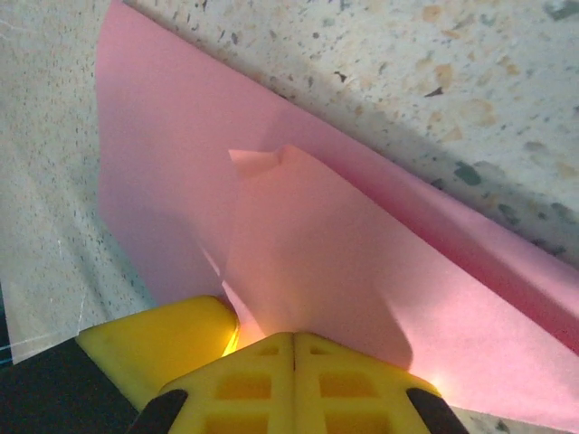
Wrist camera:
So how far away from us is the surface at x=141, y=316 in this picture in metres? 0.093 m.
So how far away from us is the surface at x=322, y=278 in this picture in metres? 0.081 m.
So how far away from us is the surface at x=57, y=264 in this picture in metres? 0.246 m.
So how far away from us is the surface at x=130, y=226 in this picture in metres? 0.154 m.
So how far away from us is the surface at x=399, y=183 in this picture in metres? 0.067 m.
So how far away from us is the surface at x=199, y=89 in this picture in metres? 0.107 m.
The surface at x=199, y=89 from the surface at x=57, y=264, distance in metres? 0.208 m.
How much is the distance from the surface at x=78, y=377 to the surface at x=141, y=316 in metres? 0.019 m.
